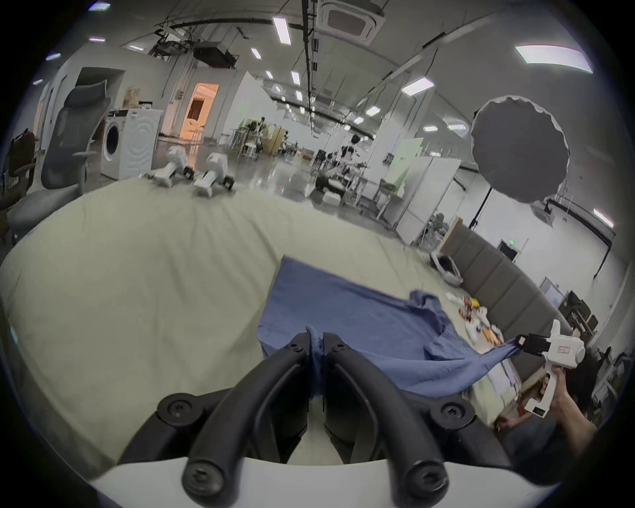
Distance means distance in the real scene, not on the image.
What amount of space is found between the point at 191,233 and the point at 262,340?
1.115ft

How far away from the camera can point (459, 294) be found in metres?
0.832

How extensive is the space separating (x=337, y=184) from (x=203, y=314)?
4120 millimetres

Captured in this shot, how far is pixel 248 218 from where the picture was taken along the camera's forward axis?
618mm

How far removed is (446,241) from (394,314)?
1065 millimetres

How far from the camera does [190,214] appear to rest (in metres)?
0.491

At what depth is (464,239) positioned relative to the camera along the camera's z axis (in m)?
1.032

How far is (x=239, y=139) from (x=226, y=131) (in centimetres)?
71.6

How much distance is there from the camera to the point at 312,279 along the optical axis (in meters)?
0.464

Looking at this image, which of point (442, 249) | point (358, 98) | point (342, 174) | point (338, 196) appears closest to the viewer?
point (442, 249)

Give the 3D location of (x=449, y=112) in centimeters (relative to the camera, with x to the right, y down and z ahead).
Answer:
(475.6, -513.3, 432.3)

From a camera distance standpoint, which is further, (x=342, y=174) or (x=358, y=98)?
(x=358, y=98)

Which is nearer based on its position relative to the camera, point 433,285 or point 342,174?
point 433,285

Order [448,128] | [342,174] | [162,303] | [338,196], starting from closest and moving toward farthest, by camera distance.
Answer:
1. [162,303]
2. [338,196]
3. [342,174]
4. [448,128]

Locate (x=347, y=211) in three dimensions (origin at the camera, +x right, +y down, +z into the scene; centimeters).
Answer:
(58.0, -84.4, 354.9)

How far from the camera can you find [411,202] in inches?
129.24

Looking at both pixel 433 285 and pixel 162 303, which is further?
pixel 433 285

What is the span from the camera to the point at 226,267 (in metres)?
0.376

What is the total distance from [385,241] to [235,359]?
3.212 ft

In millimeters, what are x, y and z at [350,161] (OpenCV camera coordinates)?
(725, -2062, 3779)

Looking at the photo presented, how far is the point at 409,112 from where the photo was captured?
4.429 meters

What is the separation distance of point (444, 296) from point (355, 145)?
4.059 meters

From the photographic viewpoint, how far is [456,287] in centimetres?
90.5
